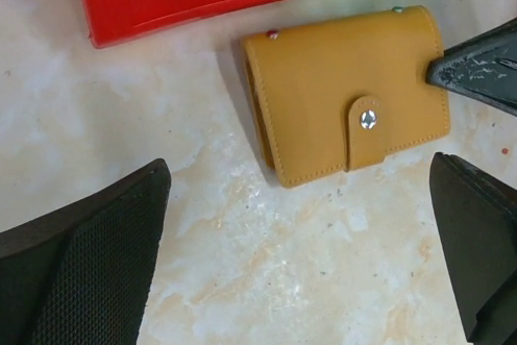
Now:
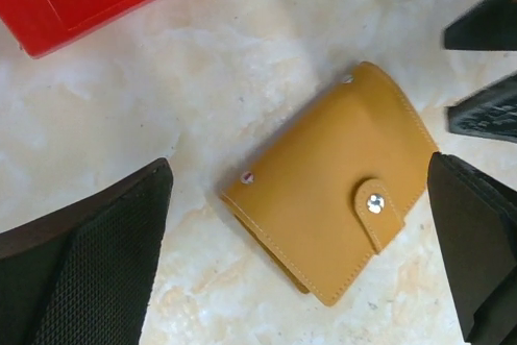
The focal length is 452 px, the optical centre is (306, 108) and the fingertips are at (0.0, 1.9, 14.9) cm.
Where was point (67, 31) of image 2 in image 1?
[130, 28]
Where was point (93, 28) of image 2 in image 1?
[150, 31]
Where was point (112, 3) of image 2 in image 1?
[170, 12]
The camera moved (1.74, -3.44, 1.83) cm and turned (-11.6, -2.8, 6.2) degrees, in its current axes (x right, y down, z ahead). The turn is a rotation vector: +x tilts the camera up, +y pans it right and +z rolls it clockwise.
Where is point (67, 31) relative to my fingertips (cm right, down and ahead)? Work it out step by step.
Same point in image 1: (130, 28)
Lens distortion: small
With the camera's turn undone = (130, 28) rotated by (11.6, 2.8, -6.2) degrees = (133, -49)
Parallax in y = -49 − 31 = -80 px
Pixels from centre = -49 − 108 = -157 px
Depth = (focal length × move down − pixels from centre × move ahead) / parallax = (452 × (-3.44) − (-157) × 1.83) / (-80) = (-1554.88 − (-287.31)) / (-80) = -1267.57 / (-80) = 15.8 cm
Right of the camera = (x − centre x) × depth / focal length = (67 − 306) × 15.8 / 452 = -8.4 cm
Down from the camera = (y − centre y) × depth / focal length = (31 − 108) × 15.8 / 452 = -2.7 cm
Offset = (right, down, depth) − fingertips = (-8.4, -2.7, 15.8) − (0.0, 1.9, 14.9) = (-8.4, -4.6, 0.9) cm
Would the fingertips close on that exact spot? no
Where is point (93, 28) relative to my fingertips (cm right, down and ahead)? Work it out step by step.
Same point in image 1: (150, 31)
Lens distortion: small
With the camera's turn undone = (150, 31) rotated by (11.6, 2.8, -6.2) degrees = (154, -48)
Parallax in y = -48 − 28 = -76 px
Pixels from centre = -48 − 108 = -156 px
Depth = (focal length × move down − pixels from centre × move ahead) / parallax = (452 × (-3.44) − (-156) × 1.83) / (-76) = (-1554.88 − (-285.48)) / (-76) = -1269.4 / (-76) = 16.7 cm
Right of the camera = (x − centre x) × depth / focal length = (93 − 306) × 16.7 / 452 = -7.9 cm
Down from the camera = (y − centre y) × depth / focal length = (28 − 108) × 16.7 / 452 = -3.0 cm
Offset = (right, down, depth) − fingertips = (-7.9, -3.0, 16.7) − (0.0, 1.9, 14.9) = (-7.9, -4.9, 1.8) cm
Would the fingertips close on that exact spot? no
